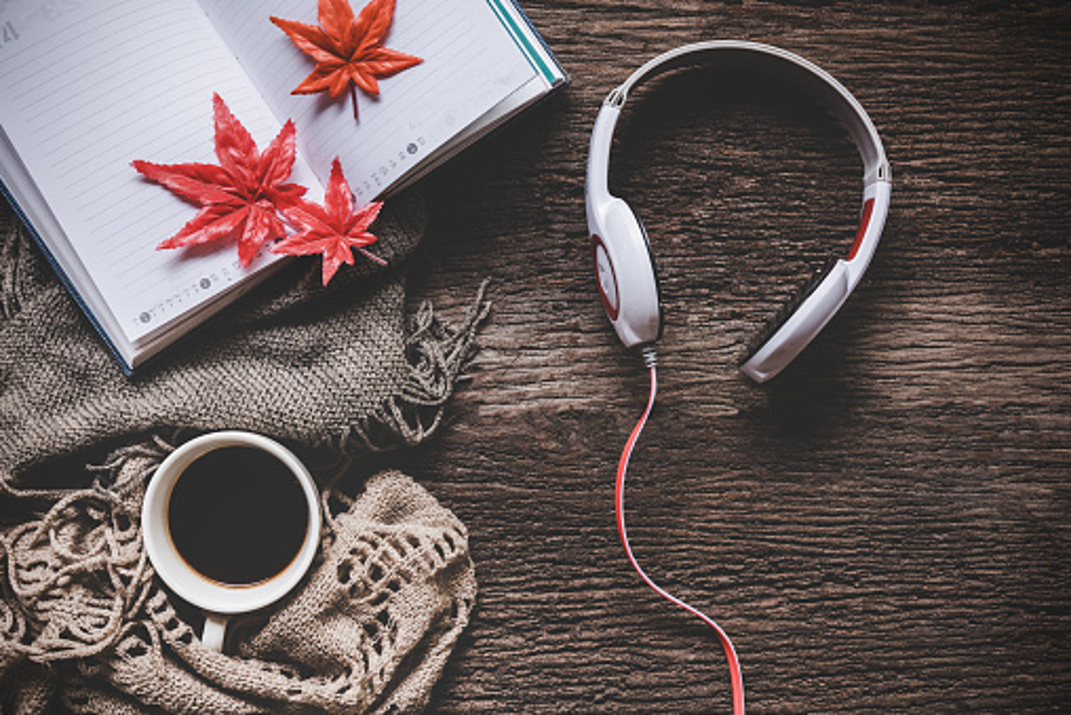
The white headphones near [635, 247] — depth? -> About 41.5 centimetres
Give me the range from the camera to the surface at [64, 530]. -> About 44.7 centimetres
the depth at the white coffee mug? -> About 43.0 centimetres
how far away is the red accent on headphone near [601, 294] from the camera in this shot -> About 45.6 centimetres
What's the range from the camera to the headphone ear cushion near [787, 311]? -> About 43.0 centimetres
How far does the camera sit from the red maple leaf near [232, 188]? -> About 43.6 centimetres
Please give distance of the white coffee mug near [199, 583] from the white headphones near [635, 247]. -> About 27.6 centimetres
